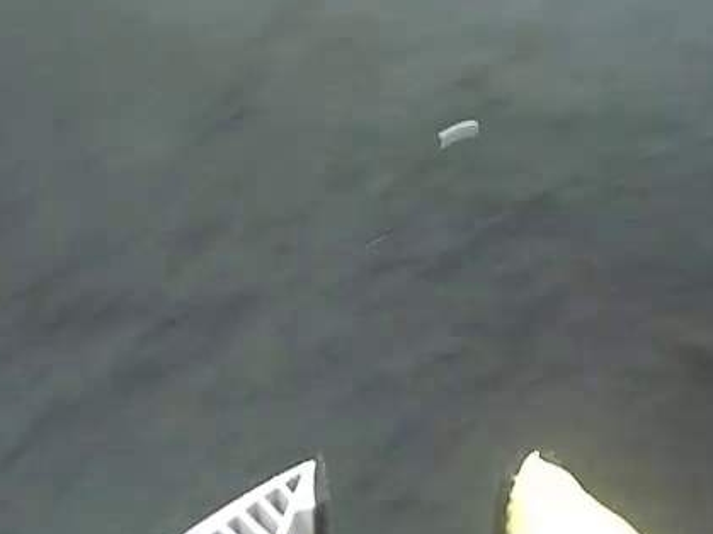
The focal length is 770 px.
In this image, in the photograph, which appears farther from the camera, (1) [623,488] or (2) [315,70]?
(2) [315,70]

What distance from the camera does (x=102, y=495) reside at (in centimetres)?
17.5

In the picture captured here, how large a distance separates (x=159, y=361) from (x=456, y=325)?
7.9 centimetres

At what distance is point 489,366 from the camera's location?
0.202 meters

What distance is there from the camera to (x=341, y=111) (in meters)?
0.249

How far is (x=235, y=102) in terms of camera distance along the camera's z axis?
246 mm

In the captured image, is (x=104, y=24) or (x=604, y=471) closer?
(x=604, y=471)

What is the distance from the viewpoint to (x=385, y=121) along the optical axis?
0.248 metres

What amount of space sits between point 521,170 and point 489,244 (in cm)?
3.1

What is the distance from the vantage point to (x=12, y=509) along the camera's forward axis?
0.172 meters

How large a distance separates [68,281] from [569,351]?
0.135 meters

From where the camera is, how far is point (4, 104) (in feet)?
0.778

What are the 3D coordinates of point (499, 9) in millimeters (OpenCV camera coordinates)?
(51, -91, 278)

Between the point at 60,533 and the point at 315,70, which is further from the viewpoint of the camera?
the point at 315,70

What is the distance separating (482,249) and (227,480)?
0.098 metres

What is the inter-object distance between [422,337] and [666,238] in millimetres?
83

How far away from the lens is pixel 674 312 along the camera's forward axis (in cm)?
21.7

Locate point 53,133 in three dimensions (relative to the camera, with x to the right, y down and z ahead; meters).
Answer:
(-0.090, -0.039, 0.232)

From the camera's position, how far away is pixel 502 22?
0.902ft

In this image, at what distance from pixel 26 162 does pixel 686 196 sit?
0.651ft

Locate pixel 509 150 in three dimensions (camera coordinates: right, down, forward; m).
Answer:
(0.048, -0.037, 0.246)
